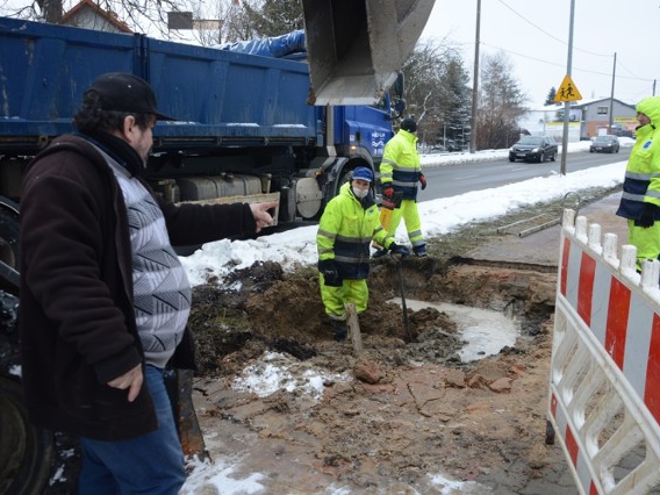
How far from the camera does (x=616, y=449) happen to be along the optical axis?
7.50 ft

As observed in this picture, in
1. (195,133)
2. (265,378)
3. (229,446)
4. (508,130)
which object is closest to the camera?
(229,446)

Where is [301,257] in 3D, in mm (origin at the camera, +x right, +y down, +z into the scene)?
(-364, 126, 8067)

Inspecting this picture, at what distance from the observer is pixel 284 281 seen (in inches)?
277

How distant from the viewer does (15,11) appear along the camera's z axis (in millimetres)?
13874

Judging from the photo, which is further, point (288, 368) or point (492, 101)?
point (492, 101)

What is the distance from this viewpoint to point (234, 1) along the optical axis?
2450 centimetres

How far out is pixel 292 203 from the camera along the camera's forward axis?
1067 cm

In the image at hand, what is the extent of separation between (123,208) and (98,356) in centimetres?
50

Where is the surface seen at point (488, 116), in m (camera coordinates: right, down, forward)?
(12.69, -10.45, 50.24)

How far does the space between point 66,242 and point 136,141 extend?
0.52m

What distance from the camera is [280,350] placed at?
213 inches

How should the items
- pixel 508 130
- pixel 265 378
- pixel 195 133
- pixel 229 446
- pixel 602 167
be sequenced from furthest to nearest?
1. pixel 508 130
2. pixel 602 167
3. pixel 195 133
4. pixel 265 378
5. pixel 229 446

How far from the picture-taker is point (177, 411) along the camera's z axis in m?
3.00

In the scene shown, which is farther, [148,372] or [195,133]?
[195,133]

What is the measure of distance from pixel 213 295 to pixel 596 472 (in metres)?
4.65

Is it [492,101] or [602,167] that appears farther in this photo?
[492,101]

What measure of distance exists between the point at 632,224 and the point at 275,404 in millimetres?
4193

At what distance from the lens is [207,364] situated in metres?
4.91

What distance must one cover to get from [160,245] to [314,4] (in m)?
1.65

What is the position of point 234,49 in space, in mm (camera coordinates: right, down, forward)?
(-1626, -3362, 10706)

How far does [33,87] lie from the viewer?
6377 millimetres

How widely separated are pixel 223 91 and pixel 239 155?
170 centimetres
